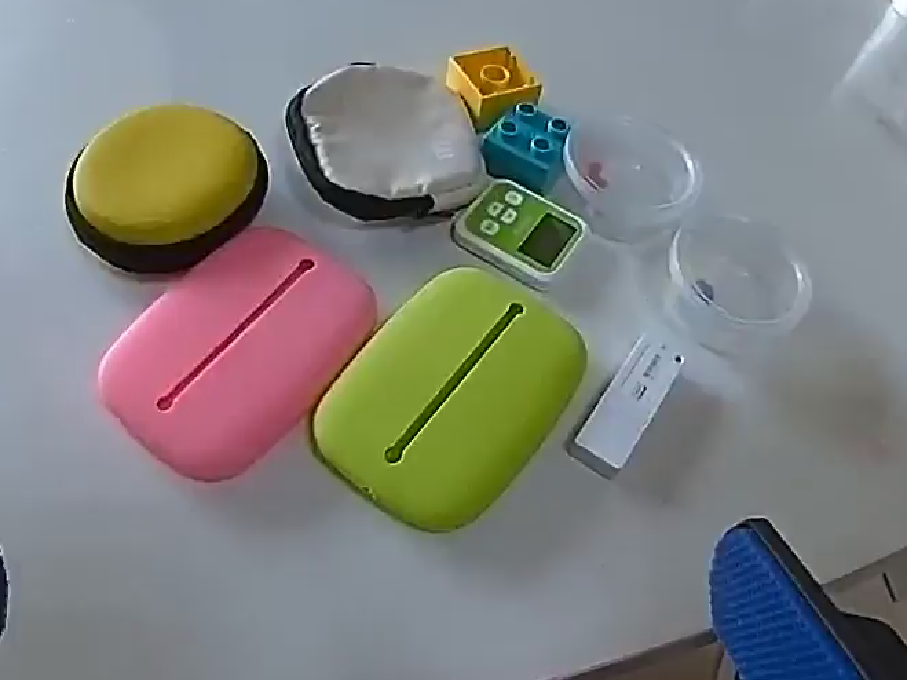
- If the camera image were flipped horizontally, on which side of the green pouch at (x=454, y=395) would the pink pouch at (x=225, y=364) appear, right or left? Answer in JSON.
- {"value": "right"}
- If the arm must stay on the far side of the green timer from the pink pouch at (x=225, y=364), which side of the green timer should it be on, left or right? Answer in JSON.
- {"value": "right"}
